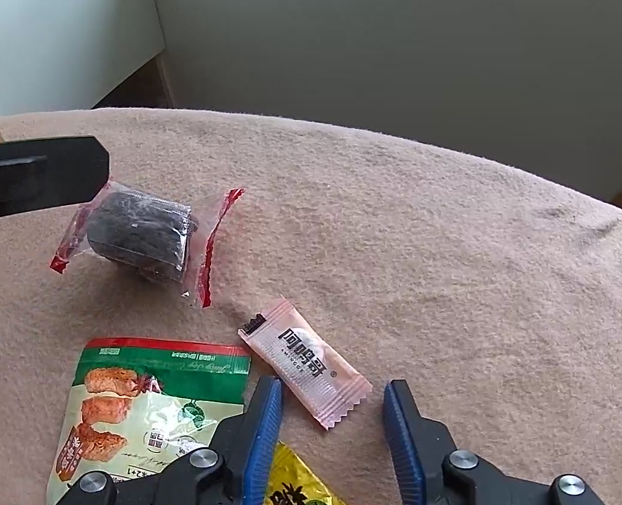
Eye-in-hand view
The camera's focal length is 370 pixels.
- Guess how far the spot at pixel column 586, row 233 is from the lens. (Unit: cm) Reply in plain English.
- The photo places the spot at pixel column 586, row 233 at a depth of 15.8 centimeters.
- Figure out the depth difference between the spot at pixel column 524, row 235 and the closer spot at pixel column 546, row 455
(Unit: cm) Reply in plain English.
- With the spot at pixel column 546, row 455 set to zero depth, the spot at pixel column 524, row 235 sits at 5.9 centimeters.
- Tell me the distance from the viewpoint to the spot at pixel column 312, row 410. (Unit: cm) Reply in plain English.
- The spot at pixel column 312, row 410 lies at roughly 11.6 centimeters from the camera.
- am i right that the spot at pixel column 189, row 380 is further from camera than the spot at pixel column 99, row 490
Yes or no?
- yes
